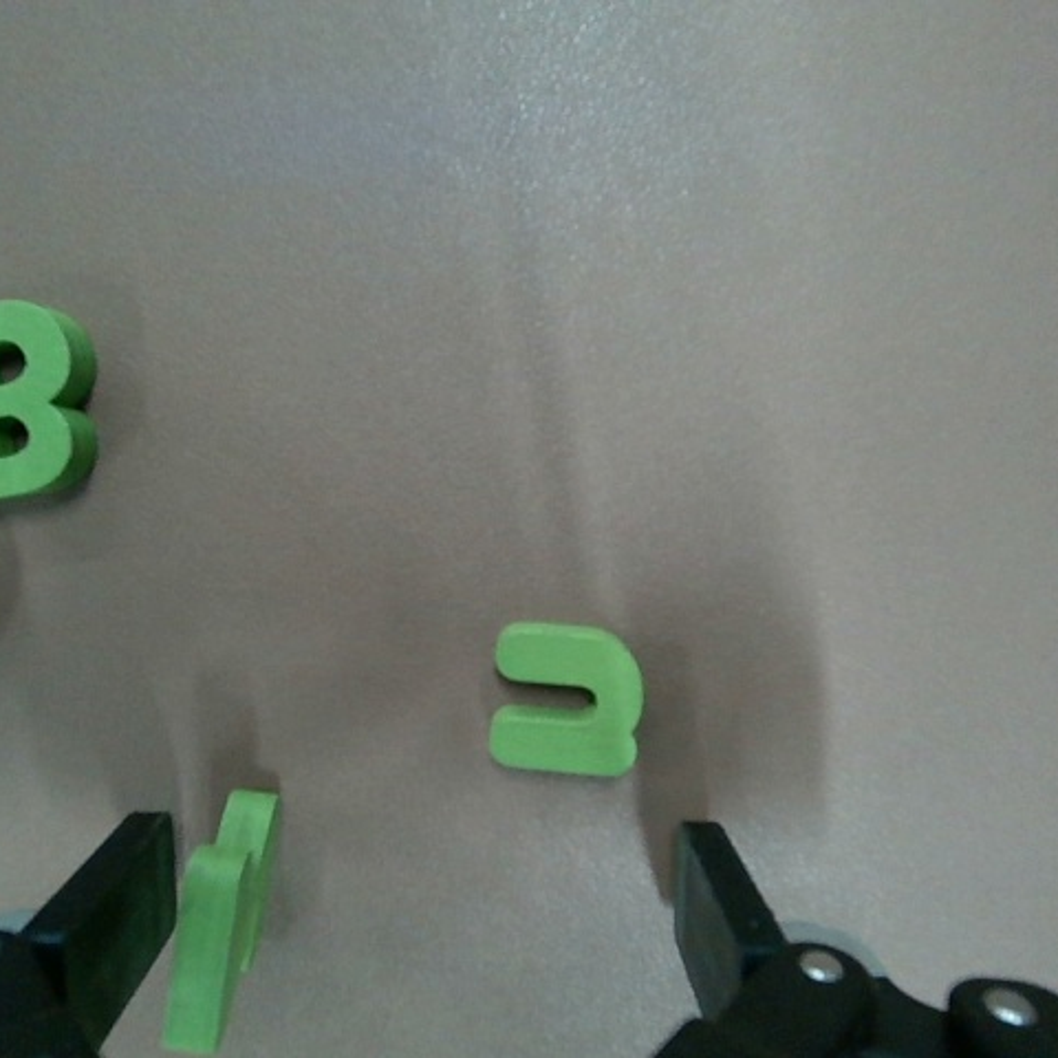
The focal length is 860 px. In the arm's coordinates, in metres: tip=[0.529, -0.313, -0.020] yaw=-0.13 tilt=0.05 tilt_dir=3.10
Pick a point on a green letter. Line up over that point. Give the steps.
Green letter: at (16, 435)
Spot straight below the gripper: (427, 861)
Offset right in the picture ≈ -0.066 m
Offset up in the picture ≈ 0.083 m
Picture right, in the arm's axes = (cos(yaw), sin(yaw)) = (cos(-0.13), sin(-0.13)) = (0.992, -0.130)
Picture up, in the arm's axes = (-sin(yaw), cos(yaw)) = (0.130, 0.992)
Move = offset right * picture right + offset up * picture up = -0.066 * (0.992, -0.130) + 0.083 * (0.130, 0.992) = (-0.055, 0.091) m
Target = tip + move = (0.529, -0.313) + (-0.055, 0.091) = (0.474, -0.222) m
Distance to move = sqrt((-0.055)^2 + 0.091^2) = 0.106 m
Already lined up (within 0.02 m)? 0.106 >= 0.02, so no
